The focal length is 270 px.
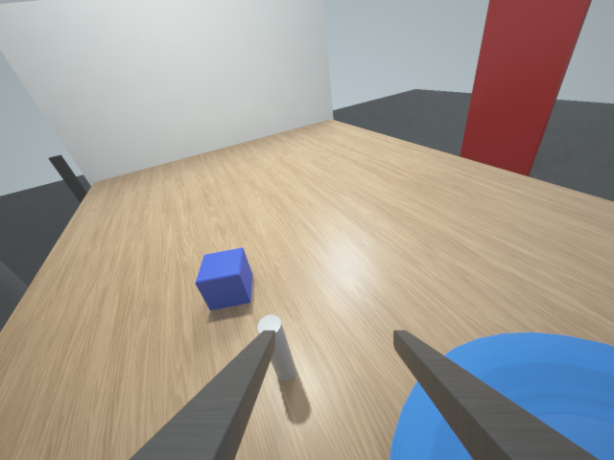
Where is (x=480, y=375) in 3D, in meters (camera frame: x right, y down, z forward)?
(0.129, 0.108, 0.197)

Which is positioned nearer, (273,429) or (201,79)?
(273,429)

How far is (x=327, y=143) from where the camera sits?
0.741 metres

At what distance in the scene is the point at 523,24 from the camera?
1659mm

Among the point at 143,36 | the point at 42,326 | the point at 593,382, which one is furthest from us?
the point at 143,36

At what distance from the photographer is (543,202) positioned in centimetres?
37.8

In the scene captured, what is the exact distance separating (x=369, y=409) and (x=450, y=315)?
0.118m

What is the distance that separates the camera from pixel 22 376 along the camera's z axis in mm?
268

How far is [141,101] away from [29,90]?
225mm

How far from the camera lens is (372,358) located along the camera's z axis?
0.759ft

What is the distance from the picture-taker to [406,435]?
17.2 centimetres

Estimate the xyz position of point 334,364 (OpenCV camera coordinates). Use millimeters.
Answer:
(24, 118, 232)

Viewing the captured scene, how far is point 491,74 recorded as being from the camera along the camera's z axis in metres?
1.918

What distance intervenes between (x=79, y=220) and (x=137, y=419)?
1.665ft

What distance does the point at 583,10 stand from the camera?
55.58 inches

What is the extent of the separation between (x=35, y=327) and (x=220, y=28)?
2.537 feet

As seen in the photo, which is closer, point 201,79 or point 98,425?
point 98,425
